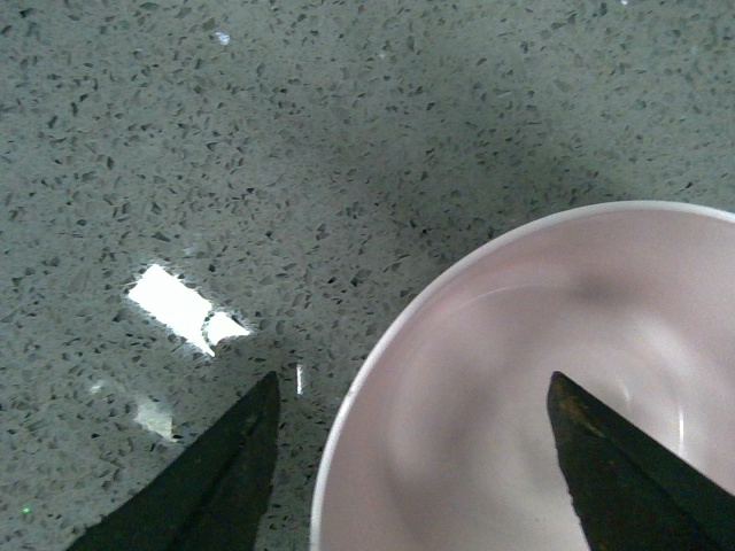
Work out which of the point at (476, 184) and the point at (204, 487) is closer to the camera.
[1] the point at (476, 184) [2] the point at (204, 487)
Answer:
2
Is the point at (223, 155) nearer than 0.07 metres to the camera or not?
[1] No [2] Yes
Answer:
1
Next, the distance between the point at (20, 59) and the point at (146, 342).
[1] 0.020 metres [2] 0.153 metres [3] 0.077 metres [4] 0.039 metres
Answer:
3
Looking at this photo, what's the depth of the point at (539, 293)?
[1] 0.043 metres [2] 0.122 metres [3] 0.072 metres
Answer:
2
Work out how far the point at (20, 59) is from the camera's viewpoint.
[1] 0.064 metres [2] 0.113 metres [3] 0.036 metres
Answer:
2
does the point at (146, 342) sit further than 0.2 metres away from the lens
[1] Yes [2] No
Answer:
2
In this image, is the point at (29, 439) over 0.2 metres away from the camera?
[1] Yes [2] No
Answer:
2
